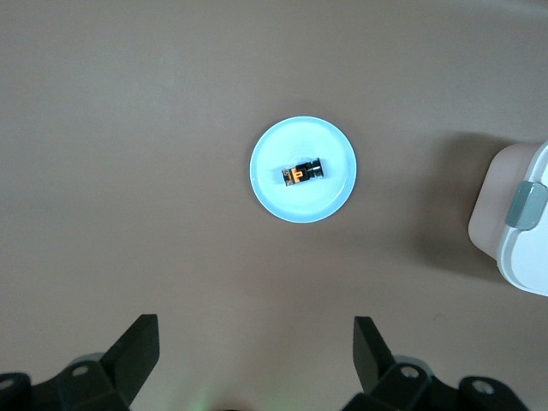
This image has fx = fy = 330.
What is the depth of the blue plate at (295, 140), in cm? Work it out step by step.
Physical span ~ 18.4 cm
Opposite edges: (303, 116), (303, 222)
Span in pixels = 222 - 116 = 106 px
Distance from the camera = focal length * physical span / span in pixels = 330 * 18.4 / 106 = 57.3 cm
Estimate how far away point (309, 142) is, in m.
0.58
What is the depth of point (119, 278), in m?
0.65
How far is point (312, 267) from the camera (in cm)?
63.4
